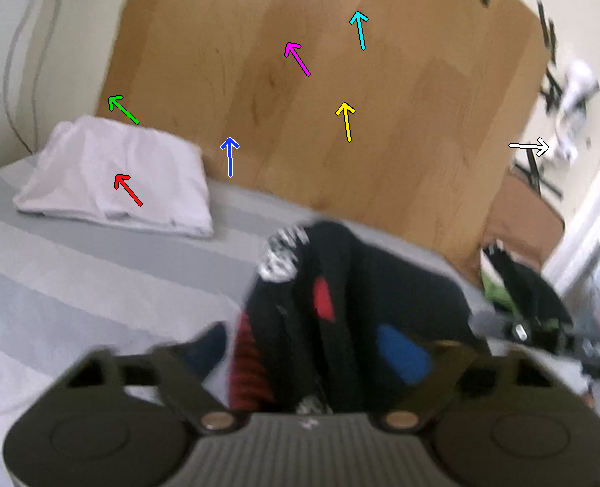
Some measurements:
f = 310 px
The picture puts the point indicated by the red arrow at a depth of 31.7 centimetres.
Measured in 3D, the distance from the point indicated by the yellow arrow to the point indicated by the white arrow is 48.3 centimetres.
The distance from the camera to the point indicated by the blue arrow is 48.6 centimetres.
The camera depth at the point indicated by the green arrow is 41.5 centimetres.
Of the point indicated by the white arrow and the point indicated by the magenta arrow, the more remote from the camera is the point indicated by the white arrow.
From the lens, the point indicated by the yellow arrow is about 47.2 centimetres away.
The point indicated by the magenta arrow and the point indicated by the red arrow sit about 31.5 centimetres from each other.
